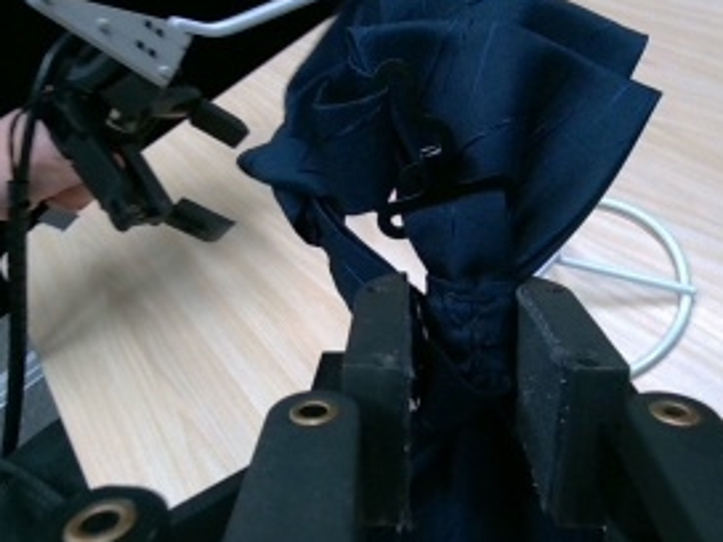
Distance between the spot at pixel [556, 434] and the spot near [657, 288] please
The actual distance between the spot at pixel [556, 434] and the spot near [657, 288] is close to 10.7 inches.
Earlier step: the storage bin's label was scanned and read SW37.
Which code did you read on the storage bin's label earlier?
The storage bin's label read SW37.
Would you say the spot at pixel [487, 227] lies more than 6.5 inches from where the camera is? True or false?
False
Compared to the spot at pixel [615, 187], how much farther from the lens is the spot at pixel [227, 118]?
With the spot at pixel [615, 187] set to zero depth, the spot at pixel [227, 118] sits at 3.2 inches.
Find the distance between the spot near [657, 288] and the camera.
Looking through the camera, the spot near [657, 288] is about 11.9 inches away.
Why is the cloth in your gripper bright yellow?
The cloth isn't bright yellow; it is dark navy blue.
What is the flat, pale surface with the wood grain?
It is a tabletop.
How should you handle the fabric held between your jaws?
Hold it firmly, without tugging.
